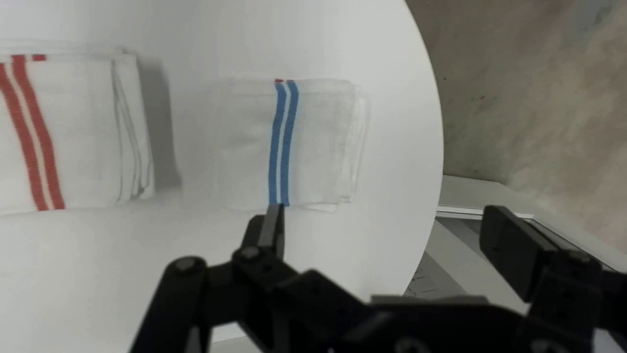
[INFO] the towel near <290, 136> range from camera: 39.5cm
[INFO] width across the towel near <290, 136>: 17.5cm
